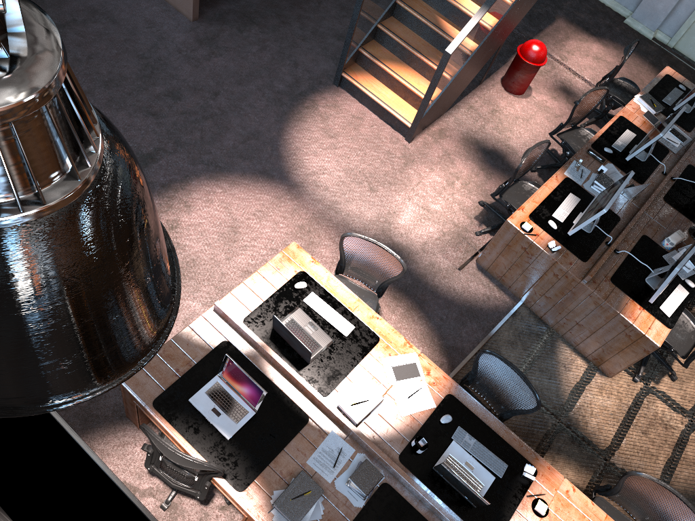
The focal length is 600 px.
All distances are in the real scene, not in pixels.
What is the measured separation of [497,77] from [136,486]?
6.58m

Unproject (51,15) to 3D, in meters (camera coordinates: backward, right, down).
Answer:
(-6.72, -3.30, -2.73)

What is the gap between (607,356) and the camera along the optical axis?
5.76 m

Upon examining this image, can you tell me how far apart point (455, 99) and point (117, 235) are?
7073 millimetres

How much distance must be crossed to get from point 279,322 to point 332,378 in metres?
0.58

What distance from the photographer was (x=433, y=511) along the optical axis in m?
4.03

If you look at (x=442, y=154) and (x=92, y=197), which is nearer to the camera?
(x=92, y=197)

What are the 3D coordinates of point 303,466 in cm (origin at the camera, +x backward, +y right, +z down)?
(-400, -30, 137)

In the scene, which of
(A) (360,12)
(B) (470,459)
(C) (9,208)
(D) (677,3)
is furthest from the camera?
(D) (677,3)

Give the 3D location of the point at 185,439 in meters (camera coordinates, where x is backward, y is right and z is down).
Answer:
(-3.91, -1.05, 1.16)

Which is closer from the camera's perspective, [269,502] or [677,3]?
[269,502]

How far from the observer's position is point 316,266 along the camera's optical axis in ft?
16.0

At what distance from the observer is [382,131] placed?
6993mm

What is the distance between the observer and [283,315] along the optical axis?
457 centimetres

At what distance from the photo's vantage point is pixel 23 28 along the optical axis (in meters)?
0.61

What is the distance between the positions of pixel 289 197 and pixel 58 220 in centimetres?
549

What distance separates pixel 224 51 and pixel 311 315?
3969mm

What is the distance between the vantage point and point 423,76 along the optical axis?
23.0ft

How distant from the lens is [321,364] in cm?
443

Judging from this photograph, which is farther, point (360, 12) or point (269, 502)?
point (360, 12)

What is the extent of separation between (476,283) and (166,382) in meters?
3.30

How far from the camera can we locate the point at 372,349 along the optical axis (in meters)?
4.60

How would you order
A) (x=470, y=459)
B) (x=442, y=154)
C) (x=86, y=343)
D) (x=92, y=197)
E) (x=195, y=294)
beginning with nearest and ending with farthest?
1. (x=92, y=197)
2. (x=86, y=343)
3. (x=470, y=459)
4. (x=195, y=294)
5. (x=442, y=154)
